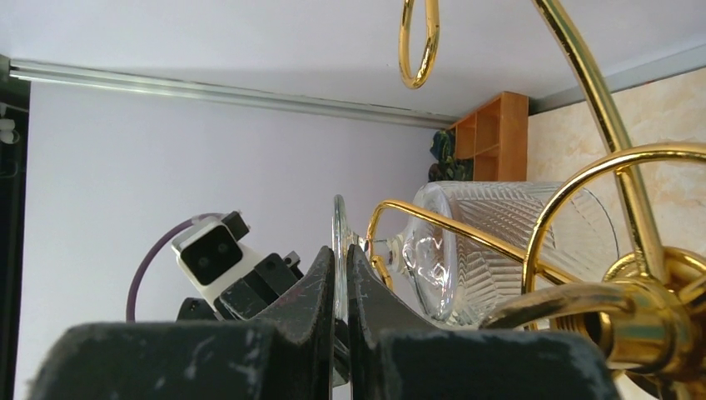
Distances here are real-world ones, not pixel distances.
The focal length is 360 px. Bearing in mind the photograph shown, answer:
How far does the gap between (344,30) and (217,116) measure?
1.414 feet

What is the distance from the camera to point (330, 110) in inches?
31.20

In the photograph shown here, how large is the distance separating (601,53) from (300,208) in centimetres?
59.9

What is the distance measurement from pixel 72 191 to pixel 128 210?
0.377ft

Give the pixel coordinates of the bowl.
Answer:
(509, 212)

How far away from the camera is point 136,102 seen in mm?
745

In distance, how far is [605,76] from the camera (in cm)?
46.8

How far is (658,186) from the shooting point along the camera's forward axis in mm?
375

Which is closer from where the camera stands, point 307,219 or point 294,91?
point 294,91

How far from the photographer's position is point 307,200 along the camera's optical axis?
2.665 feet

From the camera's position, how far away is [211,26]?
46.7 cm

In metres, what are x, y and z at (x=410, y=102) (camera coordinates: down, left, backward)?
(-0.206, -0.119, -0.741)

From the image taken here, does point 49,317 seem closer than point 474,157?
No

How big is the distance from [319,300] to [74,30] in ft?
2.14

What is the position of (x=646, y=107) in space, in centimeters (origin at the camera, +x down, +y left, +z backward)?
(-10.6, -32.8, -39.7)

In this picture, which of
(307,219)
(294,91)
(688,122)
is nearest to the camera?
(688,122)

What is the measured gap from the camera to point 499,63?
19.47 inches

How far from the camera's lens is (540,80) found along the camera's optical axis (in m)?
0.53
